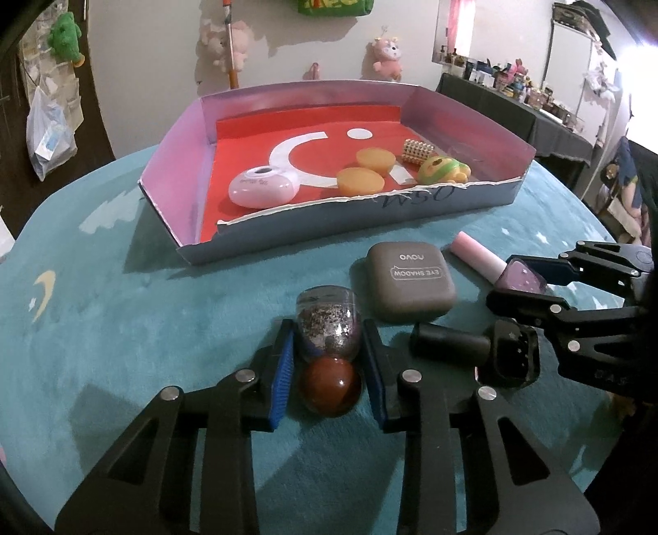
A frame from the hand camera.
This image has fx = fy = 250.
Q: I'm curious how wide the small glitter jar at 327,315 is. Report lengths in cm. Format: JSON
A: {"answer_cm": 2.7}
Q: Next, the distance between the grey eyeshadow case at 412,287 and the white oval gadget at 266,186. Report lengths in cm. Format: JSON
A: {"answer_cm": 11.4}
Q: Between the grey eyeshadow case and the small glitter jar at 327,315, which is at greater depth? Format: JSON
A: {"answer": "grey eyeshadow case"}
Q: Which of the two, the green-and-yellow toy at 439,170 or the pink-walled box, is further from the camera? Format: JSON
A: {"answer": "green-and-yellow toy"}
